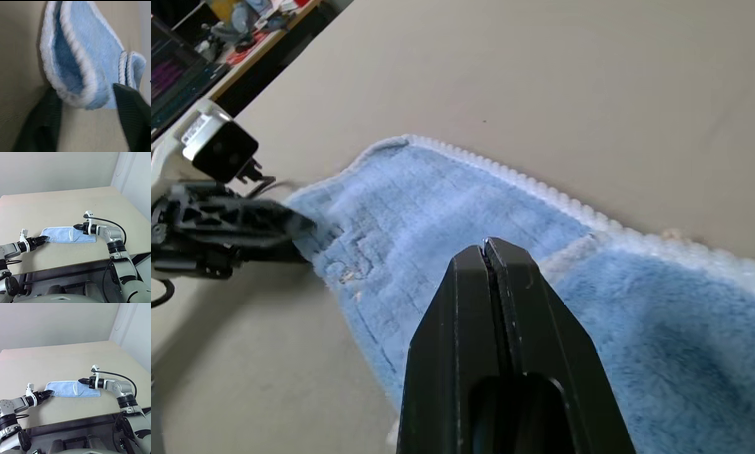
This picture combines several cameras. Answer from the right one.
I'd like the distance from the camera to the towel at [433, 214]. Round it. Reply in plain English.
I'd estimate 8 inches.

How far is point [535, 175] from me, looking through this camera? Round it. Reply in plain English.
Its depth is about 8 inches.

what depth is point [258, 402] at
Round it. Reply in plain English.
I'd say 8 inches.

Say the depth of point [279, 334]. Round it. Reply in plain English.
It's about 9 inches away.

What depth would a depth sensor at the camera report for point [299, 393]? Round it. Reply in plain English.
Somewhere near 8 inches.

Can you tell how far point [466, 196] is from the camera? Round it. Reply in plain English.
That's 8 inches.

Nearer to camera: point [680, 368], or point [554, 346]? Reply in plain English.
Point [554, 346], by the look of it.

